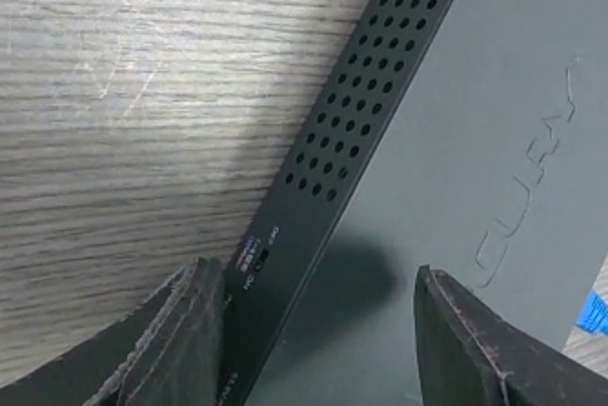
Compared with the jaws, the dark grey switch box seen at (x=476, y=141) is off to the right.
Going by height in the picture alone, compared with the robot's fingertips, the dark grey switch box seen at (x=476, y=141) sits higher.
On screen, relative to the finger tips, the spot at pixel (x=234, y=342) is lower.
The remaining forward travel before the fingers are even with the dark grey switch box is 2.7 centimeters.
